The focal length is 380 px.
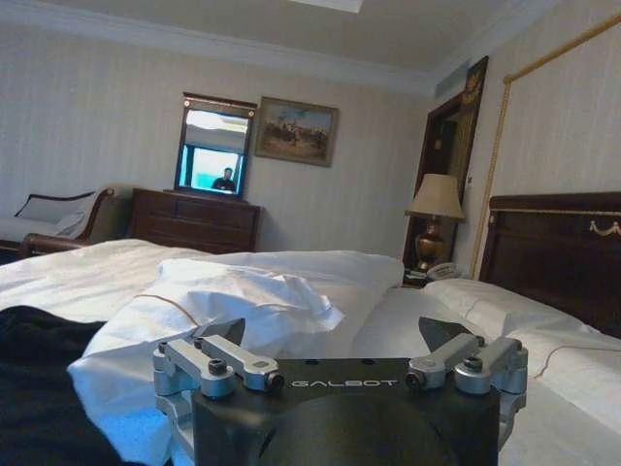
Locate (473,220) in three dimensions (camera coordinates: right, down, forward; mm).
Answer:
(1102, -113, 2640)

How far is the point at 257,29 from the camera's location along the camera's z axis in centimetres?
347.5

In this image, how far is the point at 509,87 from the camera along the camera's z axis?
2.446 meters

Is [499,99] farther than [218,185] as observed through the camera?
No

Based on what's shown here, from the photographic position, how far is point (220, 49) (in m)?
3.795

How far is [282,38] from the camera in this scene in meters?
3.578

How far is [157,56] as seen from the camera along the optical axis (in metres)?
3.763

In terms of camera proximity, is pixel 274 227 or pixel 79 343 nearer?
pixel 79 343

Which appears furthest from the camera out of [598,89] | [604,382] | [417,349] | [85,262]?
[598,89]

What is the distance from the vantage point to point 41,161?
3768 millimetres

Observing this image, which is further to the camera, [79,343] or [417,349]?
[417,349]

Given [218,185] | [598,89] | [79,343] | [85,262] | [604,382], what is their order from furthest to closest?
[218,185] → [598,89] → [85,262] → [604,382] → [79,343]

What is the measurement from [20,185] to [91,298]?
3.638 metres

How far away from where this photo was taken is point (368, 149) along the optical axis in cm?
397.5

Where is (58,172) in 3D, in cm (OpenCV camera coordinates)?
(-254.0, -64.7, 378.7)

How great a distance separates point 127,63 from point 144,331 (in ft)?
13.571

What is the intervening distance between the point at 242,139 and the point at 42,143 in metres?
1.965

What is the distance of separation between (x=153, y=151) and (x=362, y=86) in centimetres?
220.9

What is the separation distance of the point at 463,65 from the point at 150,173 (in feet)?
10.089

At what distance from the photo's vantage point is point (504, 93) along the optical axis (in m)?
2.489

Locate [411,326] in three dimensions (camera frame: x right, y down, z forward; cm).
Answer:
(36.1, 32.9, 141.3)

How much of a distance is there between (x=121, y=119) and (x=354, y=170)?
7.830 ft

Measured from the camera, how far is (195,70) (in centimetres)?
379.6
